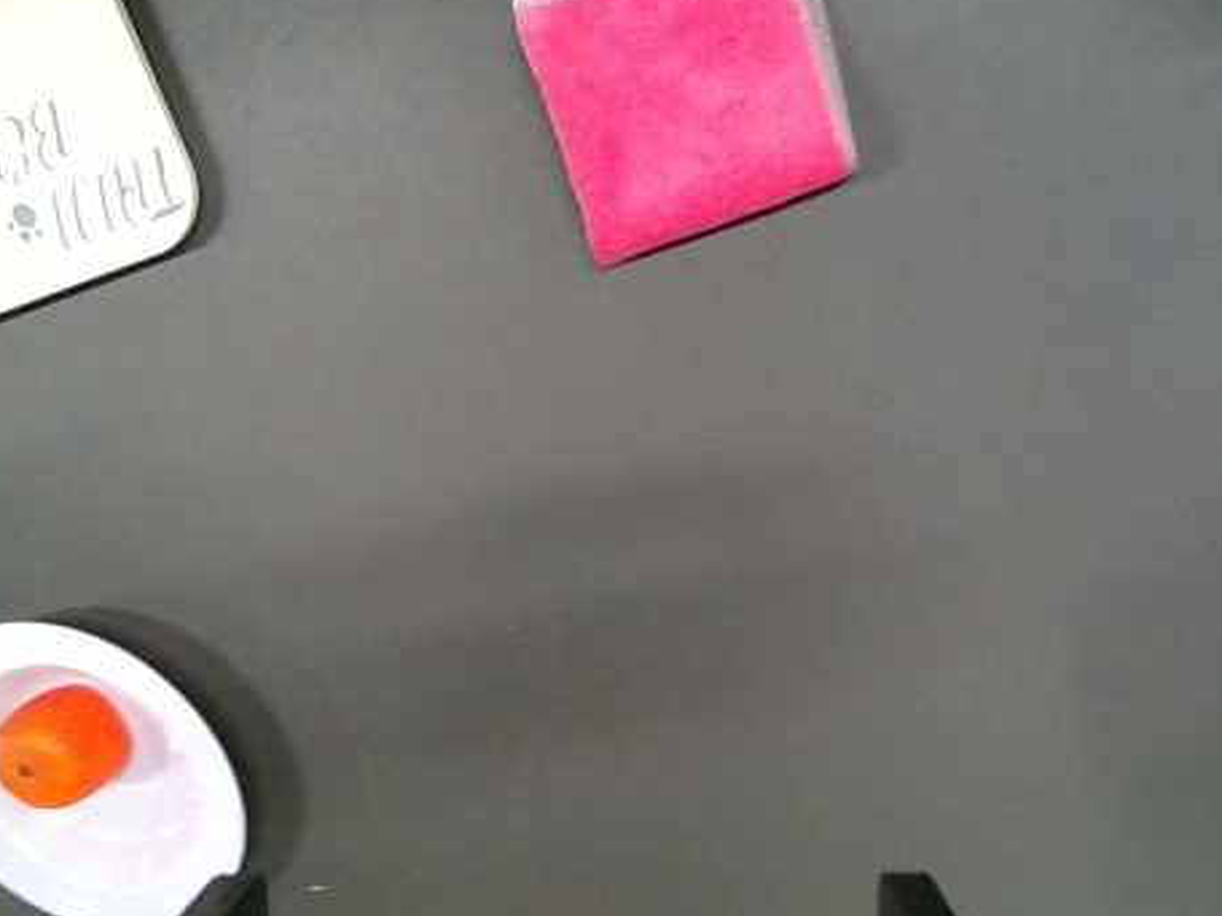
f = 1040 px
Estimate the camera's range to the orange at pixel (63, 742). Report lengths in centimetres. ~58.8 centimetres.
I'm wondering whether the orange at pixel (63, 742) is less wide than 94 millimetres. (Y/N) Y.
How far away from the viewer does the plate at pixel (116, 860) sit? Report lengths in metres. ~0.664 metres.
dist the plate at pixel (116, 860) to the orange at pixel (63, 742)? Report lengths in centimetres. ~11.8 centimetres.
